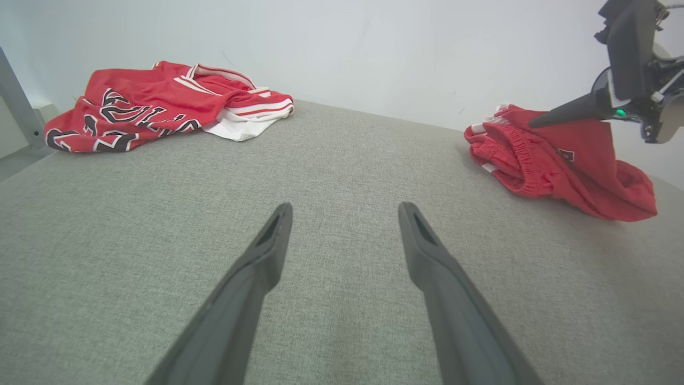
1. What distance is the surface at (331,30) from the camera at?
57.1cm.
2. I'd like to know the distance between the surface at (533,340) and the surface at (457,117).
58.2cm.
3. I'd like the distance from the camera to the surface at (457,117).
65.1cm.
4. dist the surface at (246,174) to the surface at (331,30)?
47.1cm.
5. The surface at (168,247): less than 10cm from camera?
No.
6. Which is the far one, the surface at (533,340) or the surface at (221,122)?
The surface at (221,122).
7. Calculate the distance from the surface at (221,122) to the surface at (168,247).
19.2cm.
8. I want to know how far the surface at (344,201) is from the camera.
25.9cm.
